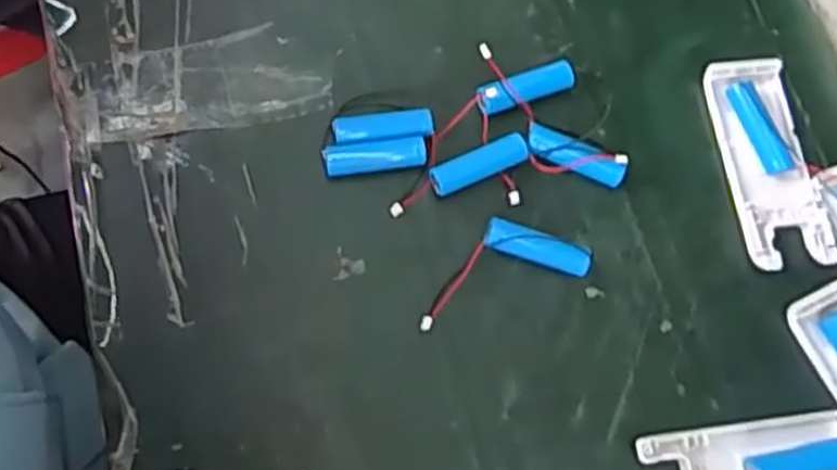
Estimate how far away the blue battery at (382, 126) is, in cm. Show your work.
Opposite edges: (331, 131), (433, 121)
True span ≈ 5.2 cm
Span in pixels = sqrt((433 - 331)^2 + (131 - 121)^2) = 102 px
Focal length ≈ 810 px
Depth = focal length * true span / span in pixels = 810 * 5.2 / 102 = 41.3 cm
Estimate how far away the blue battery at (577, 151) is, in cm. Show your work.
Opposite edges: (527, 138), (625, 175)
True span ≈ 5.3 cm
Span in pixels = sqrt((625 - 527)^2 + (175 - 138)^2) = 105 px
Depth = focal length * true span / span in pixels = 810 * 5.3 / 105 = 40.9 cm
